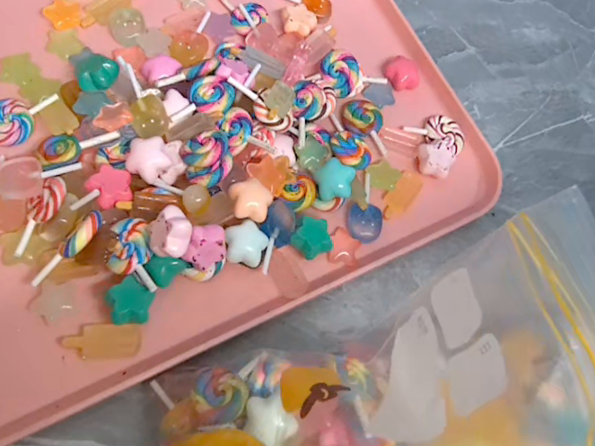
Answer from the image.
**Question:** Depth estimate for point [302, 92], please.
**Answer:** 14.0 in

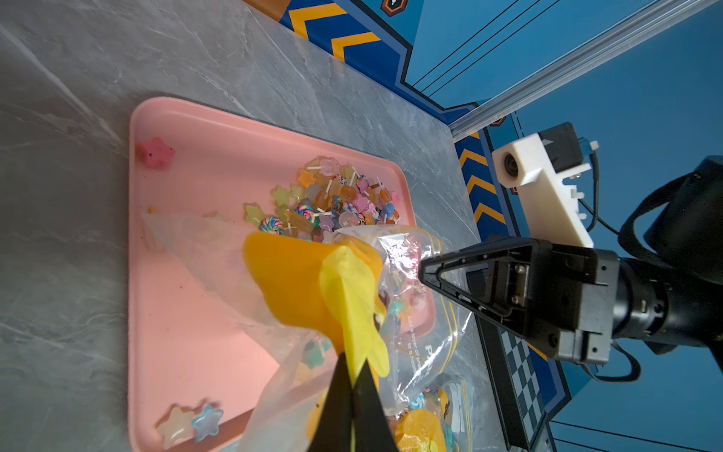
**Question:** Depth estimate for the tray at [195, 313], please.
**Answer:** 7.9 in

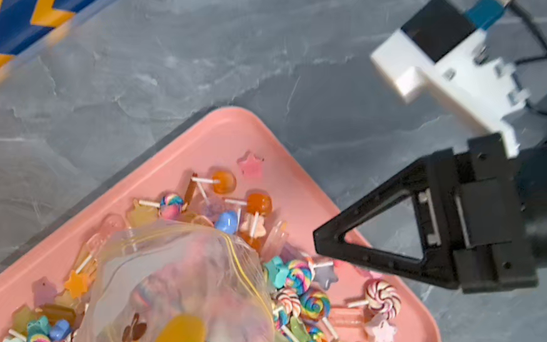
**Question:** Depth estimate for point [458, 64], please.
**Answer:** 10.3 in

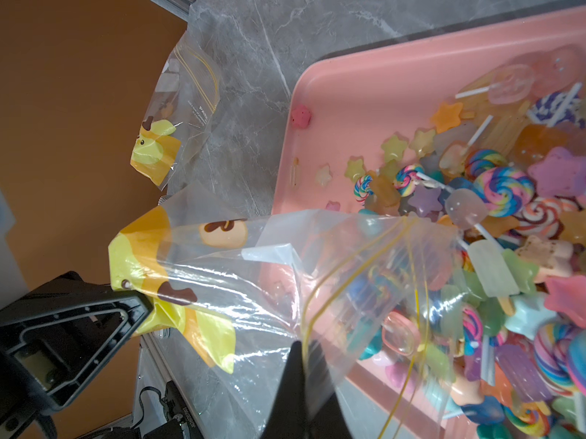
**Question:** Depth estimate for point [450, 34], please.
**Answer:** 6.7 in

